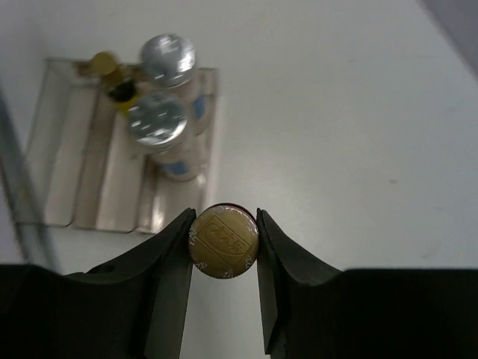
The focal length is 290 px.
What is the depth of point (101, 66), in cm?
30.0
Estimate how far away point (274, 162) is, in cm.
44.4
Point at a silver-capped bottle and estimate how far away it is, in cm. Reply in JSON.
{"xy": [161, 127], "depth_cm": 28.9}
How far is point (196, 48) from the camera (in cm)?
48.7
